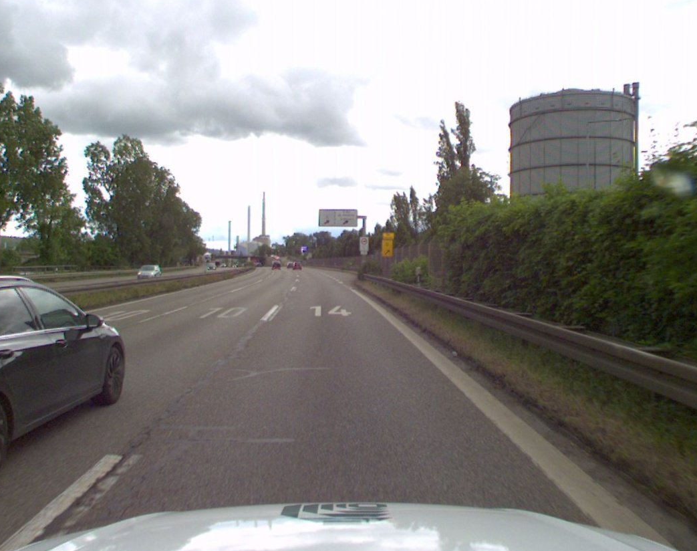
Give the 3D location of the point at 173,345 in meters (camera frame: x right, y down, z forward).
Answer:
(-3.33, 1.29, 12.17)

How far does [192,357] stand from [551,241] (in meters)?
5.89

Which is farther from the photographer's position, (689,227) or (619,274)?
(619,274)

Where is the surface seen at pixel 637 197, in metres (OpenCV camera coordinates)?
(3.09, -0.83, 7.07)

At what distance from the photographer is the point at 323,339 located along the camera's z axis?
41.5 feet

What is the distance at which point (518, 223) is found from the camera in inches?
439

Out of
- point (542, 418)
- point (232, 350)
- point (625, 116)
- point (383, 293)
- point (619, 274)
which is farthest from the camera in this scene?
point (625, 116)

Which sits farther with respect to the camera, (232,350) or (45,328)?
(232,350)

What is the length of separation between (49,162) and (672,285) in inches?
2647

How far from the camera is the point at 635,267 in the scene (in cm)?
739

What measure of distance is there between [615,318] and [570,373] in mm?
1150

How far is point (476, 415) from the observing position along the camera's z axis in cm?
638

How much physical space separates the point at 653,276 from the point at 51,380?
5568mm

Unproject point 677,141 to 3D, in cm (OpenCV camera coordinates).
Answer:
(329, -133, 659)

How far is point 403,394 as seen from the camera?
24.6 ft

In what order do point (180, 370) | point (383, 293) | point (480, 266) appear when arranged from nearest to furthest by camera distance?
1. point (180, 370)
2. point (480, 266)
3. point (383, 293)

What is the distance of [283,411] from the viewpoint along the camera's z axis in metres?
6.70

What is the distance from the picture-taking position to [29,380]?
514 cm

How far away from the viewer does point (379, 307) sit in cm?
2072

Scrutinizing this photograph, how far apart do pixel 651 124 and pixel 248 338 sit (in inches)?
329

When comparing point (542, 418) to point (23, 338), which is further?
point (542, 418)

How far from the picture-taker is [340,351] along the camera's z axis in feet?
35.9

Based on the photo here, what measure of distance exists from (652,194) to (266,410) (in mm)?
4621
